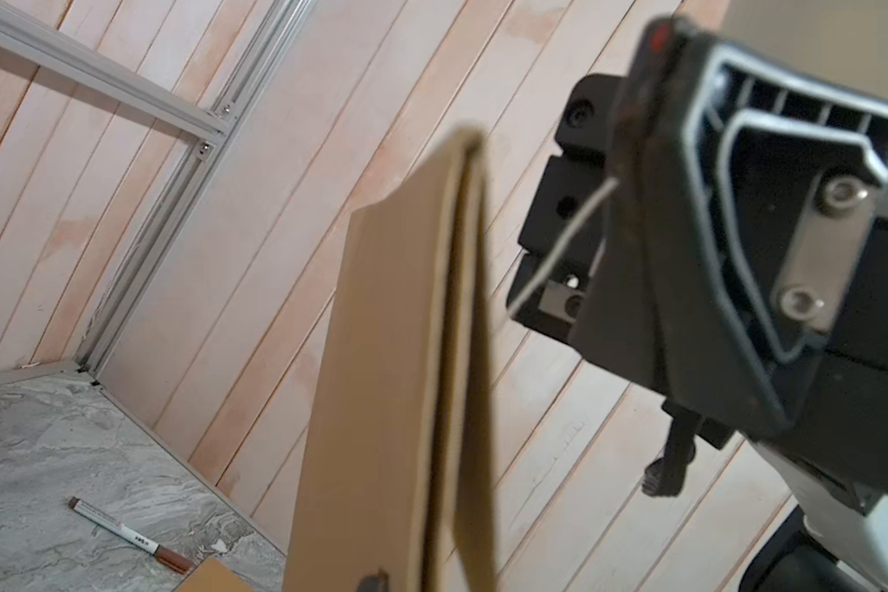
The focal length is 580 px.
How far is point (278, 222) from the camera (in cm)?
83.0
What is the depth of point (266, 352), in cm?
82.9
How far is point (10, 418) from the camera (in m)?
0.643
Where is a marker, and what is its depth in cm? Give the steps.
Pixel: (86, 510)
Edges: (69, 499), (190, 570)
Span in pixels = sqrt((190 - 69)**2 + (570 - 499)**2) = 140 px
Real span ~ 14.1 cm
Depth = focal length * real span / span in pixels = 580 * 14.1 / 140 = 58.4 cm
